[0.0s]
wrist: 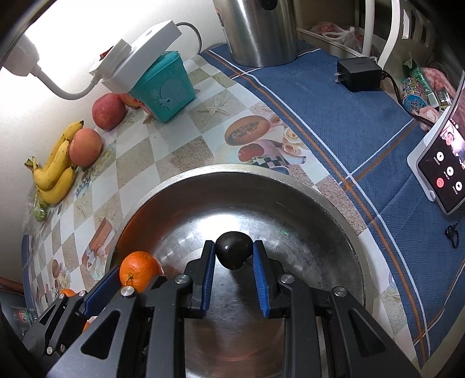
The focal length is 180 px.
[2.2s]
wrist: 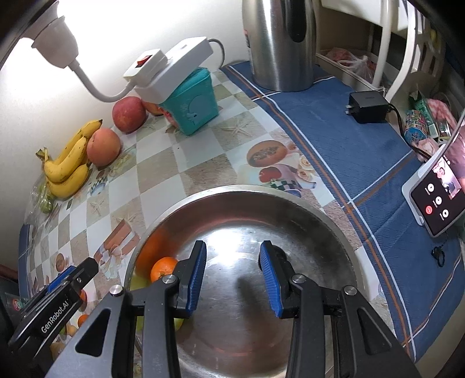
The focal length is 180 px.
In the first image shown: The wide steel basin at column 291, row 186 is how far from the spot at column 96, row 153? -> 325mm
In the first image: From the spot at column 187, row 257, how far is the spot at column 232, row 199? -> 69mm
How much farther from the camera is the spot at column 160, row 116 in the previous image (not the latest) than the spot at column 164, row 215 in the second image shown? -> 43mm
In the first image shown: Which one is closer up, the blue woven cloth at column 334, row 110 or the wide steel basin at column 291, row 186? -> The wide steel basin
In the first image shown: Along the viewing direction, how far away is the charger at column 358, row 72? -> 147mm
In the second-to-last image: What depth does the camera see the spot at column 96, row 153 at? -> 249mm
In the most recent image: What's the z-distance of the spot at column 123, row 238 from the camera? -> 212mm
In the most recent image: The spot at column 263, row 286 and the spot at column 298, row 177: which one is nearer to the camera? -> The spot at column 263, row 286
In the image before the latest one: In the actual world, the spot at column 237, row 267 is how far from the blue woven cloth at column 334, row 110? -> 208mm
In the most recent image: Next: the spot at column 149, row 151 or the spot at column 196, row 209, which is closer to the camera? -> The spot at column 196, row 209
